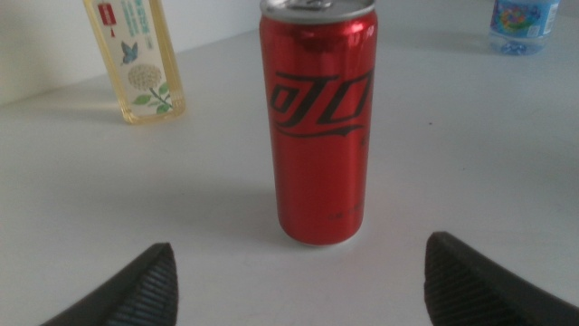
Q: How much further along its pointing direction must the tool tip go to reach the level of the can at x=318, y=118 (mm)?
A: Still 95 mm.
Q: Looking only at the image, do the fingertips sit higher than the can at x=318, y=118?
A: No.
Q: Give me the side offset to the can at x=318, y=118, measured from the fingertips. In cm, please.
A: Something like 1 cm to the right.
